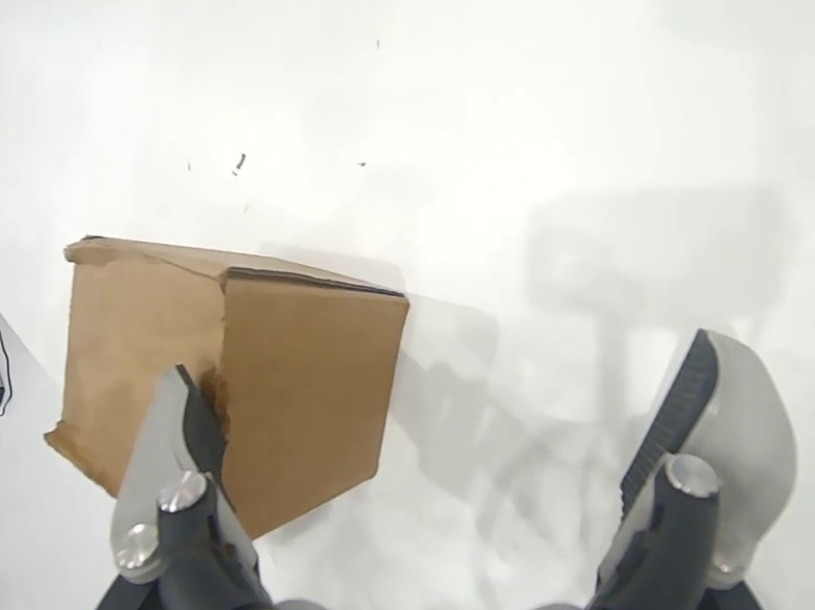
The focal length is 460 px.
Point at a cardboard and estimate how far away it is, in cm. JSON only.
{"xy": [293, 352], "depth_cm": 12.8}
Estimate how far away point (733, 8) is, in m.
0.124
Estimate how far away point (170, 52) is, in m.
0.248
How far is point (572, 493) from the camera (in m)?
0.149
